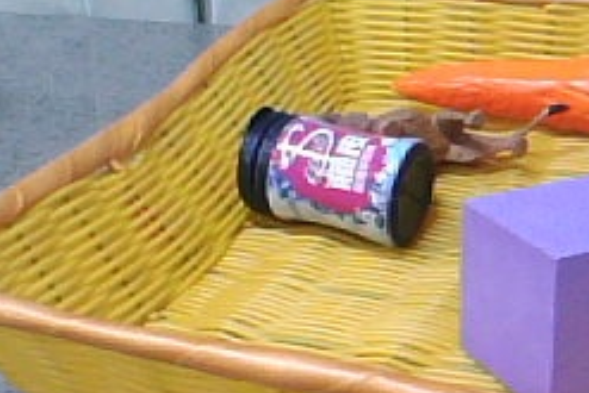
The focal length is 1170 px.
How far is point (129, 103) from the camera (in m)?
0.70
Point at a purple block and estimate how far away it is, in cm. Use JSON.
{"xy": [580, 270], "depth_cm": 37.2}
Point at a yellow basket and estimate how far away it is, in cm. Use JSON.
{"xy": [203, 353], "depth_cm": 32.5}
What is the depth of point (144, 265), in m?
0.47
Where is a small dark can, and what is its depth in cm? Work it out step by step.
Position in the image: (315, 170)
Edges: (238, 155), (429, 198)
Size in pixels = √((429 − 238)² + (198 − 155)²) = 196 px
Physical size ≈ 8.7 cm
Depth = focal length × physical size ÷ size in pixels = 1170 × 8.7 ÷ 196 = 51.9 cm
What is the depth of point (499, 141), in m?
0.58
